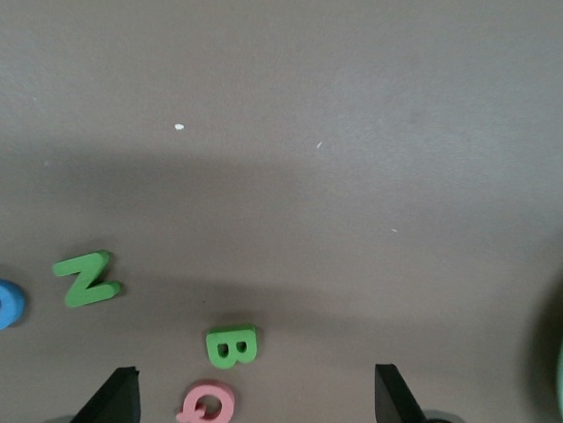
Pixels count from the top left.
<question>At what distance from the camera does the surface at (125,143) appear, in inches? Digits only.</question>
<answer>9</answer>
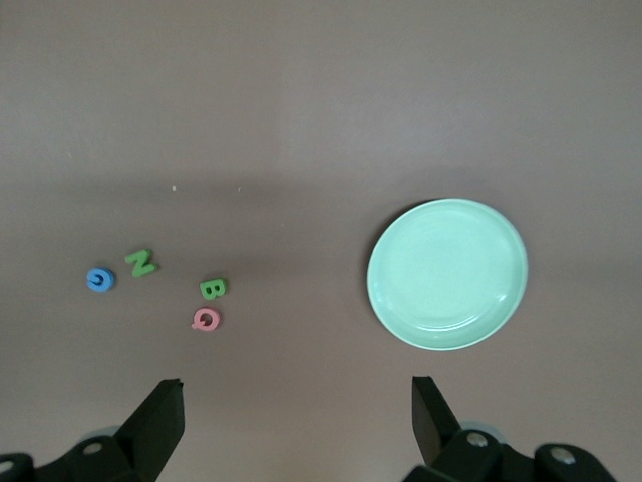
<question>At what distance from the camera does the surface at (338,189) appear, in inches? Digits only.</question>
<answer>19</answer>
